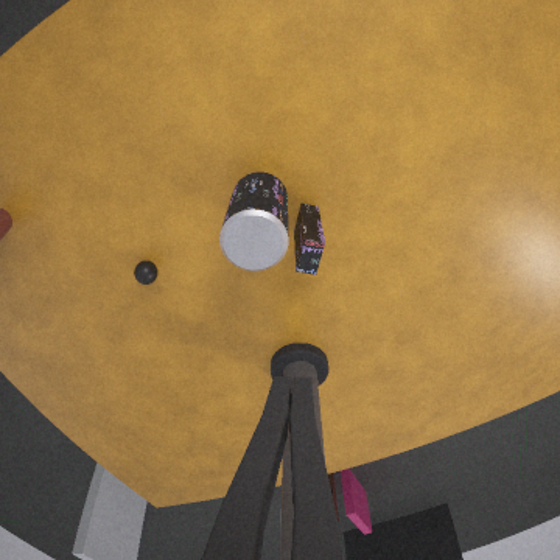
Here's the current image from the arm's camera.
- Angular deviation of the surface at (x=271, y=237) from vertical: 90°
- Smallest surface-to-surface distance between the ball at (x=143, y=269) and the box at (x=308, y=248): 18.5 centimetres
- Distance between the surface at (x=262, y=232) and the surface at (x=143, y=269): 20.9 centimetres
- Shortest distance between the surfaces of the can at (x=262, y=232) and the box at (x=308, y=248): 1.6 centimetres
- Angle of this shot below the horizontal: 58°
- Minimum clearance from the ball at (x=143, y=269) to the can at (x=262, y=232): 13.2 centimetres
